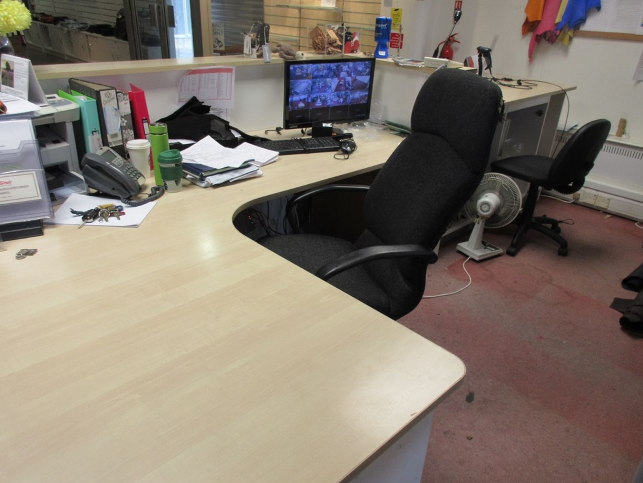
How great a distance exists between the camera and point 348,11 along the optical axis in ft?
13.0

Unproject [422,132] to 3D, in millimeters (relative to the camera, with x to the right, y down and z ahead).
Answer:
(346, -372, 1565)

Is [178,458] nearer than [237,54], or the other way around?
[178,458]

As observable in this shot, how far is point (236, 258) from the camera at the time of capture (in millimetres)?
1247

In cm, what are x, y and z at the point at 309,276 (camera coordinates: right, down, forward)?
(-3, 9, 118)

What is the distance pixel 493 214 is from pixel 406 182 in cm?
143

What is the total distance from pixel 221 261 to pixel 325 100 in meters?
1.38

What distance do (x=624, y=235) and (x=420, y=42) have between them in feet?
7.56

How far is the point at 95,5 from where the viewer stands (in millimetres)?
4957

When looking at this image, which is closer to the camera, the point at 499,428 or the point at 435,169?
the point at 435,169

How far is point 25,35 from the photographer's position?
2.21m

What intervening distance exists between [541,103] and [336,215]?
5.56 ft

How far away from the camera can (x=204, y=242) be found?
1.32 meters

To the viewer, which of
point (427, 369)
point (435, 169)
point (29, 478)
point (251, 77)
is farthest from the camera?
point (251, 77)

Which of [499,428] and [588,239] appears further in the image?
[588,239]

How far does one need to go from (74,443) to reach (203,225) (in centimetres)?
79

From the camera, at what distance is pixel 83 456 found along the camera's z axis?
2.29 feet

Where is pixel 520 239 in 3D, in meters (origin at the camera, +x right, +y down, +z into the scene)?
(1.31, -0.02, 3.02)

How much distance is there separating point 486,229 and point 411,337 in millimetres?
2627

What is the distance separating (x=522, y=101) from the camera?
278cm

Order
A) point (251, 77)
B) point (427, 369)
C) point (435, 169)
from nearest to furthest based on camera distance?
1. point (427, 369)
2. point (435, 169)
3. point (251, 77)

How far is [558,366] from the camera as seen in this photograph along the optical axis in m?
2.06

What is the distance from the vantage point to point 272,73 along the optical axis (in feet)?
8.00
